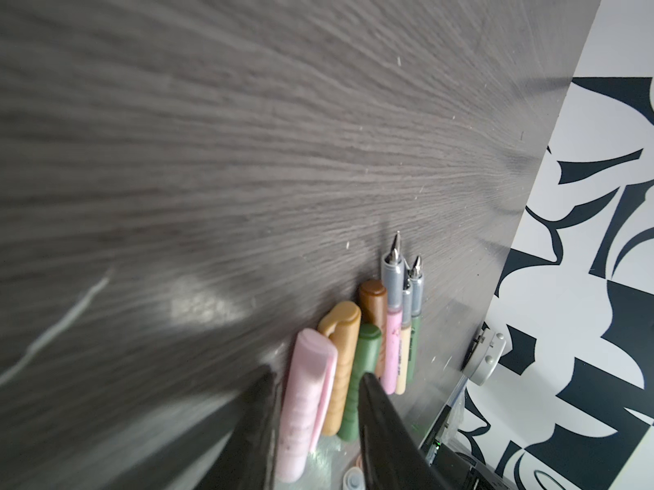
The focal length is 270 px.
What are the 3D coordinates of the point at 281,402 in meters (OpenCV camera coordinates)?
(-0.017, 0.055, 0.104)

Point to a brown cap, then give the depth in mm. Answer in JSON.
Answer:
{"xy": [373, 296], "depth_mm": 120}

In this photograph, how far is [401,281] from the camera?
0.134m

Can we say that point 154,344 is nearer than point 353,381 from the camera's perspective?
Yes

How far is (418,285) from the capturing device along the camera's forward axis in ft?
0.507

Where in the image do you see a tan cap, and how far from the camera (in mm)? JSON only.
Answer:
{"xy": [341, 348], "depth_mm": 106}

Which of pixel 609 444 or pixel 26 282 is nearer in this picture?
pixel 26 282

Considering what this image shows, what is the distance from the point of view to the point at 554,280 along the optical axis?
0.598m

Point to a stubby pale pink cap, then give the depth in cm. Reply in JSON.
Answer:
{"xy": [308, 394], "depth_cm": 9.7}

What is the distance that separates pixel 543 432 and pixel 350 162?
858 mm

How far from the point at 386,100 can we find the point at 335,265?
0.059 meters

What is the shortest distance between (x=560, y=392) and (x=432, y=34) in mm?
792

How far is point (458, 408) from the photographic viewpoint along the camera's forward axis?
65.1 cm

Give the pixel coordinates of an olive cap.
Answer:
(365, 364)

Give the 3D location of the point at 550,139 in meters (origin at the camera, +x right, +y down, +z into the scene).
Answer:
(0.409, -0.182, 0.510)

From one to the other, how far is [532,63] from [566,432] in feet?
2.439

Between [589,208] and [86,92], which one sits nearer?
[86,92]

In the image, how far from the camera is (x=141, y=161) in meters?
0.047

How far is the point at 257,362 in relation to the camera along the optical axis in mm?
89

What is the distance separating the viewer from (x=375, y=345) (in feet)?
0.387

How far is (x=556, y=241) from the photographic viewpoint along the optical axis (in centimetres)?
58.5
